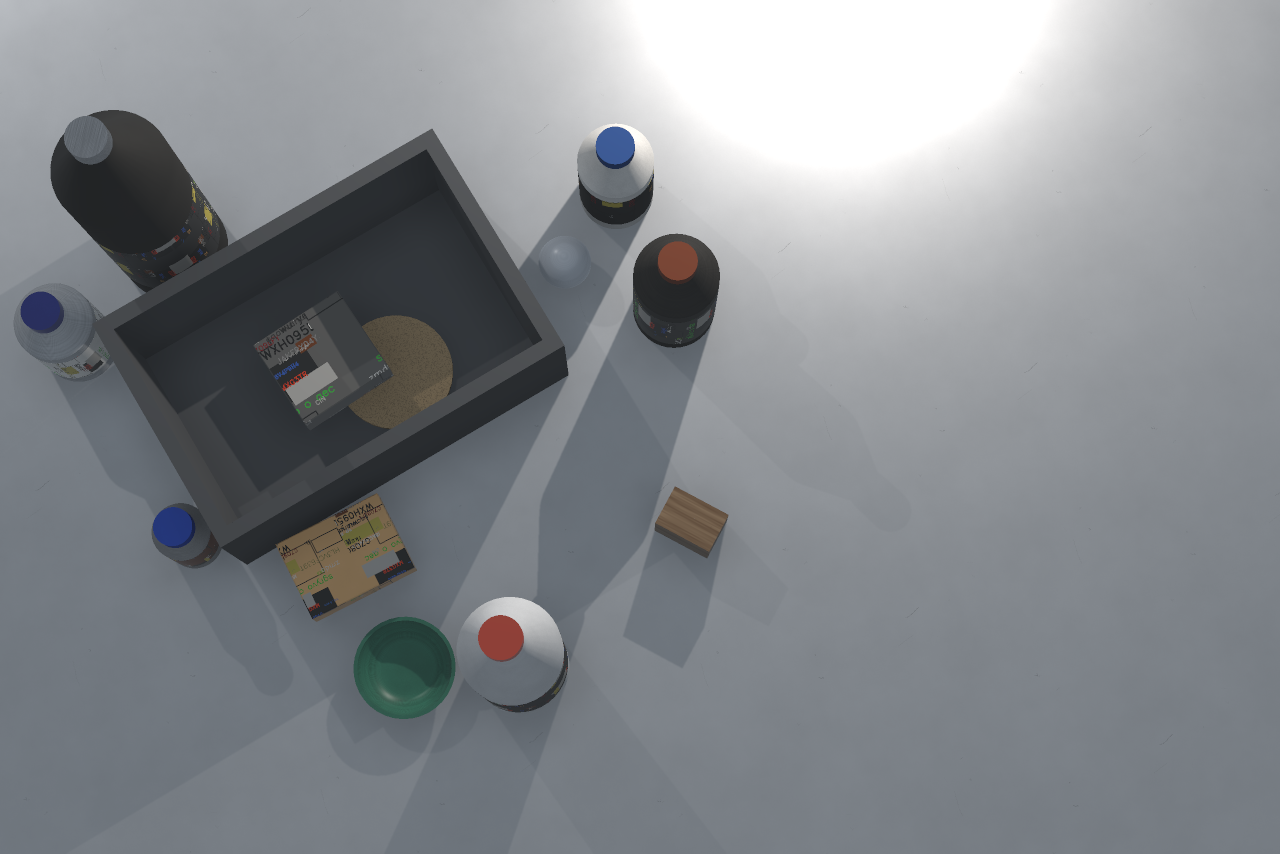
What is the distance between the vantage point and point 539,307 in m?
1.752

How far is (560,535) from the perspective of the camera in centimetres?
184.3

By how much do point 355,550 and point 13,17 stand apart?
54.0cm

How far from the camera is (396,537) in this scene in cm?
181.5

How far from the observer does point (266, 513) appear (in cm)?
172.5

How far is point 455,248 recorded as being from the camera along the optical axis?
6.166 ft

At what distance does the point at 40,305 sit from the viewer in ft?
5.716

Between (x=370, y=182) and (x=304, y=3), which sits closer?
(x=370, y=182)

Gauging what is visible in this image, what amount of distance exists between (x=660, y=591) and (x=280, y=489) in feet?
1.038

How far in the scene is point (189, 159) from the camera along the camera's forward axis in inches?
74.58

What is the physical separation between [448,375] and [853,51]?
1.420 ft

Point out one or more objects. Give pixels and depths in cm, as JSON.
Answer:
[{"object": "bottle", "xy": [513, 655], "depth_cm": 152.7}, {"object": "coaster", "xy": [410, 369], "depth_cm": 185.8}]

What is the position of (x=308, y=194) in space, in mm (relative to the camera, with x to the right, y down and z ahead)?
(-273, -191, 1890)

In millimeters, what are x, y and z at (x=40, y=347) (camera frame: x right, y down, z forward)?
(-461, -61, 1766)

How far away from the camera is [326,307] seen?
1.836 meters

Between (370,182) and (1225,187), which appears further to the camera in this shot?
(1225,187)

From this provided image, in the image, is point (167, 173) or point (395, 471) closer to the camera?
point (167, 173)

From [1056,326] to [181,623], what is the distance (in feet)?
2.449
